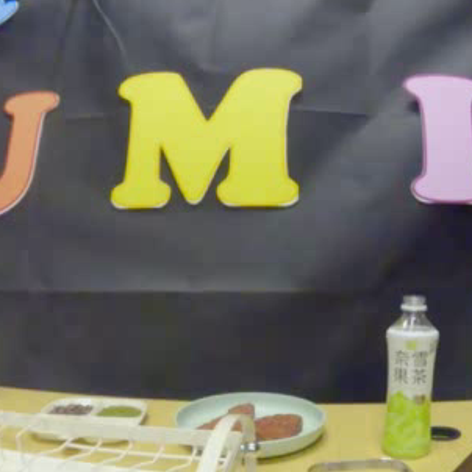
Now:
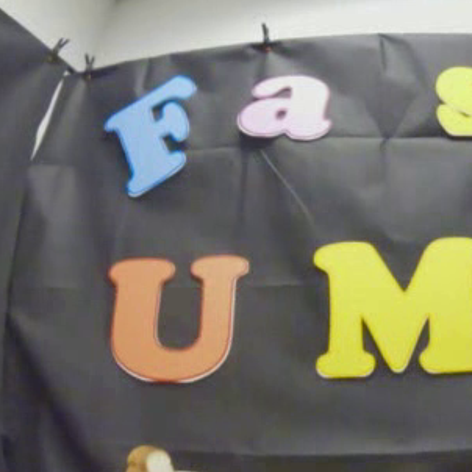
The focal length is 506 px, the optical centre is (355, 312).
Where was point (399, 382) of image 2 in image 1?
[194, 215]
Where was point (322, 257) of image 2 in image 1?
[128, 87]
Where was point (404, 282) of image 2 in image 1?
[208, 110]
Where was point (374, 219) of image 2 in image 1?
[188, 51]
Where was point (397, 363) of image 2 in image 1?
[193, 194]
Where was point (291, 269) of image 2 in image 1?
[98, 102]
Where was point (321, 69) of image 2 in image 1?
out of view
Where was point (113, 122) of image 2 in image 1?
out of view
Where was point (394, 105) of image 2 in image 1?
out of view
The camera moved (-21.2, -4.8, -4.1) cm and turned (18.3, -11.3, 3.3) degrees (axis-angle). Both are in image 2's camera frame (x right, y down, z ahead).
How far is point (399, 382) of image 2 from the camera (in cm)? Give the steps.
In image 1: (194, 215)
Lens distortion: too large to triangulate
Depth ≈ 96.6 cm
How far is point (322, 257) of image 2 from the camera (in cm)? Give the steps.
In image 1: (128, 87)
Lens distortion: too large to triangulate
Depth ≈ 104.0 cm
